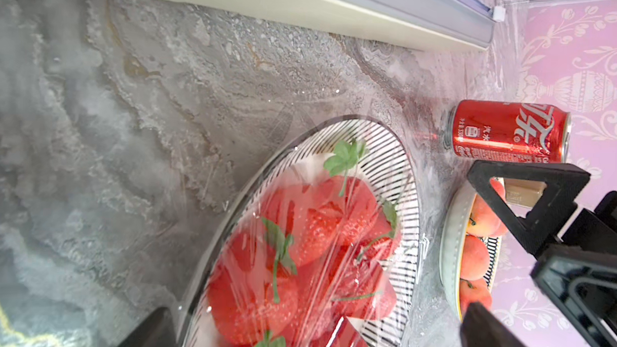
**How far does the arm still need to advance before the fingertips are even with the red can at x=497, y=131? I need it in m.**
0.266 metres.

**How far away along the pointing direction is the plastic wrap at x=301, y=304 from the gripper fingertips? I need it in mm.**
46 millimetres forward.

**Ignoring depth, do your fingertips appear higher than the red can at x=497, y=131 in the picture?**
No.

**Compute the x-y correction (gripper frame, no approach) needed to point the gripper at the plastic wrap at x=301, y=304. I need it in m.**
It's 0.009 metres left and 0.055 metres down in the gripper's frame.

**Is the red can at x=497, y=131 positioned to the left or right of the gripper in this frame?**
It's right for the red can at x=497, y=131.

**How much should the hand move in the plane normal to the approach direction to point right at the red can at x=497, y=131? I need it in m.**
To line the gripper up with the red can at x=497, y=131 in its own frame, it should move 0.193 metres right and 0.083 metres down.

